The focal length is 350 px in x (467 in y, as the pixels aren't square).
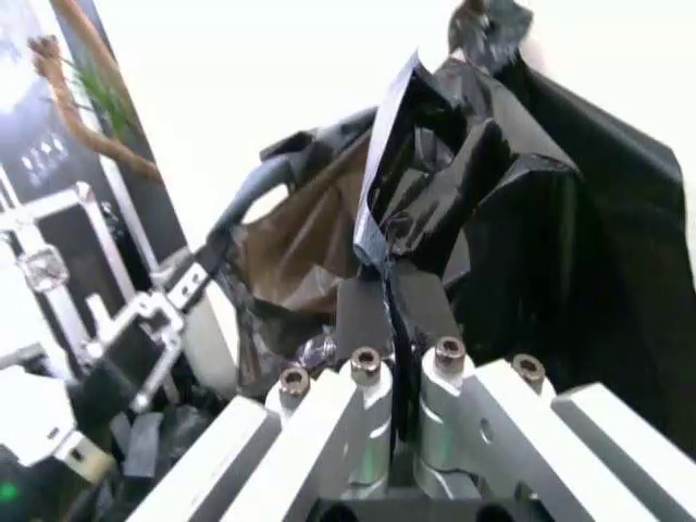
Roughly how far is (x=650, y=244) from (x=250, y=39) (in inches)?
21.09

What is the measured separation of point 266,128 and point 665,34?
49.0 cm

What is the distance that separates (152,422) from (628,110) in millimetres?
953

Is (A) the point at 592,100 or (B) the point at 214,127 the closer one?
(A) the point at 592,100

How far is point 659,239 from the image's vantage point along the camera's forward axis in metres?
0.324

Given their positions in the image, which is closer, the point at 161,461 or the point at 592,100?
the point at 592,100

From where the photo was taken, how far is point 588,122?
341 millimetres

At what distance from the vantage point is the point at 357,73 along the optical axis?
479 millimetres

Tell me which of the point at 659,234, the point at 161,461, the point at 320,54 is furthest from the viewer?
the point at 161,461

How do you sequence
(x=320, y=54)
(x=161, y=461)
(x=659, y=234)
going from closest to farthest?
(x=659, y=234) < (x=320, y=54) < (x=161, y=461)

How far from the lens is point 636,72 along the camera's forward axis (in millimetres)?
347

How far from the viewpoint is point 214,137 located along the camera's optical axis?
0.626m

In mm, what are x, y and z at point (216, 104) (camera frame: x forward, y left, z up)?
(601, 215, 203)

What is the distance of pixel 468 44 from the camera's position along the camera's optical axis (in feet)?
1.247

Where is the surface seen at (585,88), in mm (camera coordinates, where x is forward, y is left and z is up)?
(370, -257, 139)

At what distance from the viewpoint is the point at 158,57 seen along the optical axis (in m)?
0.630

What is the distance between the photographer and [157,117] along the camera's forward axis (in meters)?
0.679

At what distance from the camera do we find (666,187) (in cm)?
31.0

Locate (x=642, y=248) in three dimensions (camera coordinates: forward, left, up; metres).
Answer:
(0.336, -0.288, 0.011)

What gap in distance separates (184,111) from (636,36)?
2.133 feet

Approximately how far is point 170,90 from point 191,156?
0.093 m

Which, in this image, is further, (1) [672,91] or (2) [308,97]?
(2) [308,97]
